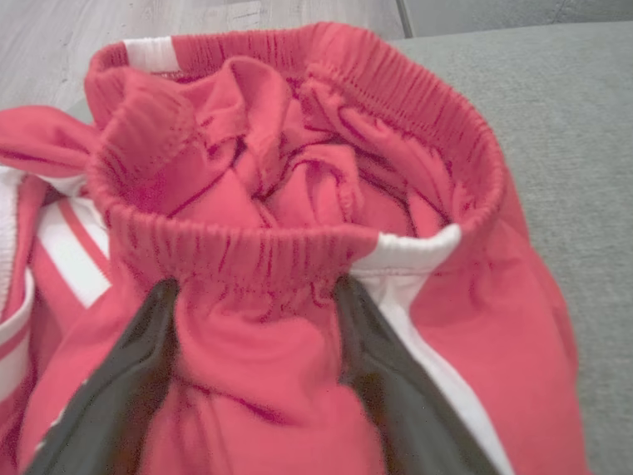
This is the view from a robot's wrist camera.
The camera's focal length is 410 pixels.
Operator: what is distance of the point at [159, 31] to the camera
[A] 399.8 cm
[B] 817.9 cm
[C] 95.5 cm
[D] 195.4 cm
Robot: C
Operator: what is distance of the point at [73, 48] to the camera
[A] 33.2 cm
[B] 93.5 cm
[C] 66.2 cm
[D] 46.9 cm
Robot: B
Operator: what is distance of the point at [73, 22] to the camera
[A] 100.2 cm
[B] 348.1 cm
[C] 186.7 cm
[D] 53.8 cm
Robot: A
Operator: what is distance of the point at [46, 2] to the camera
[A] 150.8 cm
[B] 76.1 cm
[C] 107.1 cm
[D] 212.2 cm
Robot: C
Operator: what is distance of the point at [154, 21] to the camera
[A] 59.5 cm
[B] 36.1 cm
[C] 98.1 cm
[D] 21.9 cm
Robot: C
Operator: what is distance of the point at [71, 91] to the camera
[A] 157.5 cm
[B] 84.9 cm
Robot: B
Operator: From where this photo was taken, how far away is the point at [349, 8]?
[A] 44.1 cm
[B] 95.8 cm
Robot: B
